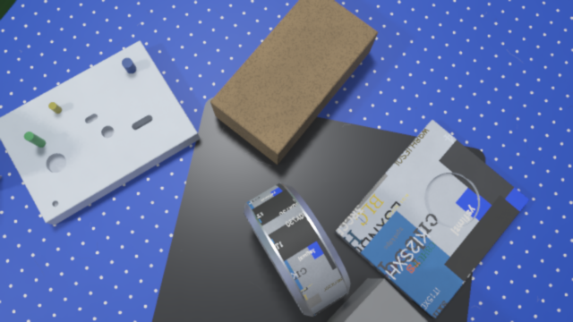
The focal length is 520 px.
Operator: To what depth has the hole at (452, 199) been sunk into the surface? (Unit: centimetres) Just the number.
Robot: 0.4
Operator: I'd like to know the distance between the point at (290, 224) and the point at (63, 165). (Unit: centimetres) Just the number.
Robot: 18.8
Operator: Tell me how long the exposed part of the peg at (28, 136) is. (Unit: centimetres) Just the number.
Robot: 2.0
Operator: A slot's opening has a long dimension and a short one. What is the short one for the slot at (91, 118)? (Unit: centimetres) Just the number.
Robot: 0.5
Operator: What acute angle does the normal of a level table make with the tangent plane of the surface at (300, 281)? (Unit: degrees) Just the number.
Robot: 64
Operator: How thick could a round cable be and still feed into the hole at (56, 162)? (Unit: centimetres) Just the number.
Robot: 1.5
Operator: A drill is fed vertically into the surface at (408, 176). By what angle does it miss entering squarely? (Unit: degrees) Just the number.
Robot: 0
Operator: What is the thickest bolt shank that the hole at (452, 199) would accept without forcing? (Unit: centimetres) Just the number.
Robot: 4.2
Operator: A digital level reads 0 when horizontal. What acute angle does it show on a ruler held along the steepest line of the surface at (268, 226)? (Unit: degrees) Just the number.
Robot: 25
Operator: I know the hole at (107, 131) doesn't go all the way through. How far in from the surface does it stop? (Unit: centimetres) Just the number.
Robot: 0.7
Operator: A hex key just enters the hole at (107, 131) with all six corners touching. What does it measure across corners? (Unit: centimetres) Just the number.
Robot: 1.0
